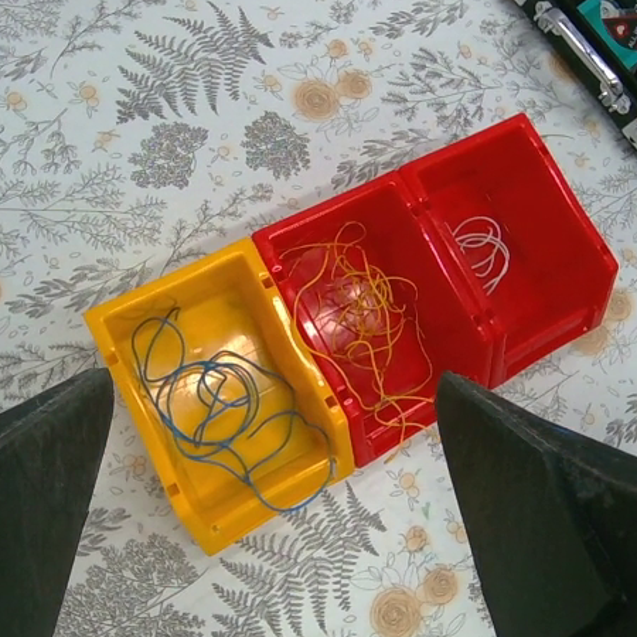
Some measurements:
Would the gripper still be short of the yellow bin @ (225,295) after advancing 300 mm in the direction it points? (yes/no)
No.
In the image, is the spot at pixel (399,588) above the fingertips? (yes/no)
No.
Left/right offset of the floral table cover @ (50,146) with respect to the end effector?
185 mm to the left.
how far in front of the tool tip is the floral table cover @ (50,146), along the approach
308 mm.
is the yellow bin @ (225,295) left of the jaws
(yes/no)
Yes.
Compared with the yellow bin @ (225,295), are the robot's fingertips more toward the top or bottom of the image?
Bottom.
